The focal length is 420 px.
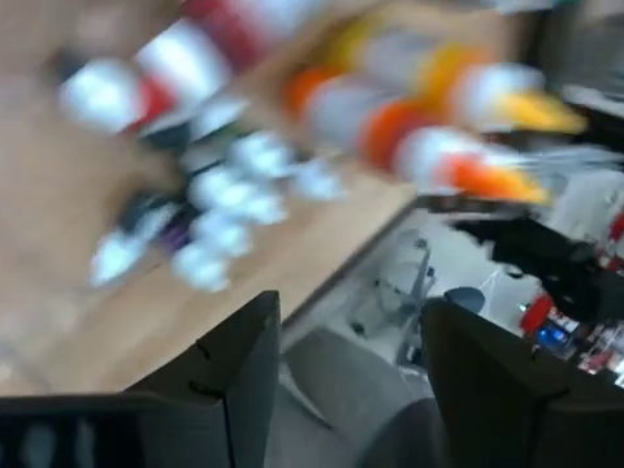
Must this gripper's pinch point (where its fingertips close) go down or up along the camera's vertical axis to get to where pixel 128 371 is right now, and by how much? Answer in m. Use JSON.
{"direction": "down", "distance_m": 0.063}

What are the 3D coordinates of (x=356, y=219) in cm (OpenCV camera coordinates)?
(3.5, -1.2, 33.0)

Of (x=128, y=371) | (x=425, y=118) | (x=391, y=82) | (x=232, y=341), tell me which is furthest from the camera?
(x=128, y=371)

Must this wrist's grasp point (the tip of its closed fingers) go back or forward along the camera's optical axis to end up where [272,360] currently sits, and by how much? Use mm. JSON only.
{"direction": "back", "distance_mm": 22}

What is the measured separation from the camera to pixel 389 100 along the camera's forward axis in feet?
0.610

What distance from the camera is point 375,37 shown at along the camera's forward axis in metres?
0.214

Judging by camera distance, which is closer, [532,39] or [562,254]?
[532,39]

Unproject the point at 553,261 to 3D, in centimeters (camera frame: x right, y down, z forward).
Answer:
(31.6, 3.7, 54.4)

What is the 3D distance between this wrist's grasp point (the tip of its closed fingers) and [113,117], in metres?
0.113

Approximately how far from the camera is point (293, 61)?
0.690 ft

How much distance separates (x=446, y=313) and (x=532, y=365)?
0.025 meters

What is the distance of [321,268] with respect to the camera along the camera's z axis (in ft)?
1.101

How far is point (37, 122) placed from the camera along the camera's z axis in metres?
0.154

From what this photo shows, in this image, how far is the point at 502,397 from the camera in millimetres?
70

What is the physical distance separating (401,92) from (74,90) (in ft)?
0.469

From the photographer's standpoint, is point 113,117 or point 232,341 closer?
point 232,341

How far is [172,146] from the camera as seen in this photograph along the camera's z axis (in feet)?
0.605

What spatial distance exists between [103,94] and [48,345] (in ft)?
0.436

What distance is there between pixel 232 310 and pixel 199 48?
18.2 centimetres

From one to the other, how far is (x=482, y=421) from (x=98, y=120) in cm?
15.8

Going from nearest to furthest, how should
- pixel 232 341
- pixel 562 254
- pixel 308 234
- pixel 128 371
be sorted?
pixel 232 341, pixel 128 371, pixel 308 234, pixel 562 254

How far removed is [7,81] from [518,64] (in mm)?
355

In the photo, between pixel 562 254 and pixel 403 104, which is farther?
pixel 562 254

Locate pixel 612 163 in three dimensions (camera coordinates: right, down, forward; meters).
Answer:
(0.258, -0.061, 0.356)

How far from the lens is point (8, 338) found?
0.630 ft

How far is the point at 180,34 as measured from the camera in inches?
5.90

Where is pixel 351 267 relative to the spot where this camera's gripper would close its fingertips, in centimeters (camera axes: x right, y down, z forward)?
(2.3, 0.9, 25.5)
